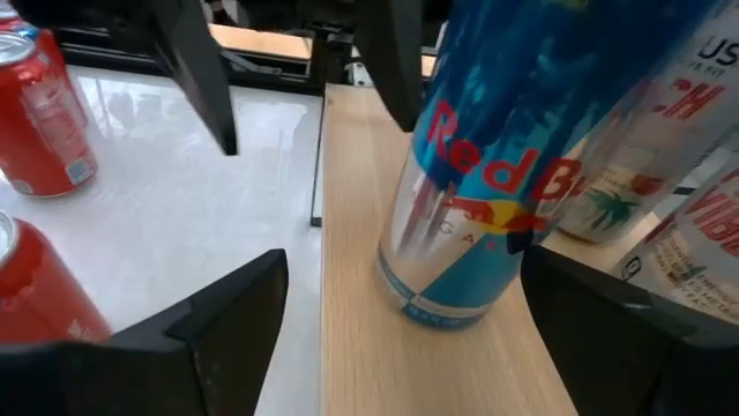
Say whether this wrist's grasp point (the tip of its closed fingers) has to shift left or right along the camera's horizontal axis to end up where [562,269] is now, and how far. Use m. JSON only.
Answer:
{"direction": "right", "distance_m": 0.037}

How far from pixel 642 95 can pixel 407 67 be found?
77mm

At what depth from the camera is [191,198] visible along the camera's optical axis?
36.3 cm

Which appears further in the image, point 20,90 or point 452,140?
point 20,90

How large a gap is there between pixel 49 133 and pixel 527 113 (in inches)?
14.09

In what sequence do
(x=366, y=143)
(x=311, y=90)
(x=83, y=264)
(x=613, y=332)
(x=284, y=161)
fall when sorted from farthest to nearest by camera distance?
(x=311, y=90) > (x=284, y=161) > (x=83, y=264) > (x=366, y=143) > (x=613, y=332)

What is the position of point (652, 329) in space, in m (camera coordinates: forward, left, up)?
(0.065, -0.050, -0.022)

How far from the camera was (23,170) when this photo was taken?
0.991 ft

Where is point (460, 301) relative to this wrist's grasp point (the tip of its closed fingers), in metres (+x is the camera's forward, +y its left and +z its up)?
(0.022, -0.022, -0.015)

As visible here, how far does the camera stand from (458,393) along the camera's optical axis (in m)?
0.134

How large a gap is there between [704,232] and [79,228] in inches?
16.30

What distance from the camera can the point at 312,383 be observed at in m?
0.268

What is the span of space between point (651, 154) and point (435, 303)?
0.112 metres

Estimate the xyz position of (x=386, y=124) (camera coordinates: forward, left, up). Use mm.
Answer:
(241, -11, 53)

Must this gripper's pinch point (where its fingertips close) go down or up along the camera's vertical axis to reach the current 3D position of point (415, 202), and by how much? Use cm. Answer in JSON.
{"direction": "up", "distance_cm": 2.0}

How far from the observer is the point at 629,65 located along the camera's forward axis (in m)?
0.074

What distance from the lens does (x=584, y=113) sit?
82mm

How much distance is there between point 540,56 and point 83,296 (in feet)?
0.848

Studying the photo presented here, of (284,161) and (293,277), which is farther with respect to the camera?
(284,161)

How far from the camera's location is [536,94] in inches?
3.19

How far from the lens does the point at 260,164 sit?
0.412m

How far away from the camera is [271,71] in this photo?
51.3cm

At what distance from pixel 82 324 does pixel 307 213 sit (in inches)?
7.95

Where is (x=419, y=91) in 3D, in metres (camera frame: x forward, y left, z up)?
(0.136, -0.019, 0.041)

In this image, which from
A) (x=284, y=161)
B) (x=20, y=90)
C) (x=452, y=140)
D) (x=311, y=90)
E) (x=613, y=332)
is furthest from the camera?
(x=311, y=90)

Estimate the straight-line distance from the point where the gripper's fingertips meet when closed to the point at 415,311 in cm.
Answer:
4.1

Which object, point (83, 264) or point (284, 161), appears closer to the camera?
point (83, 264)
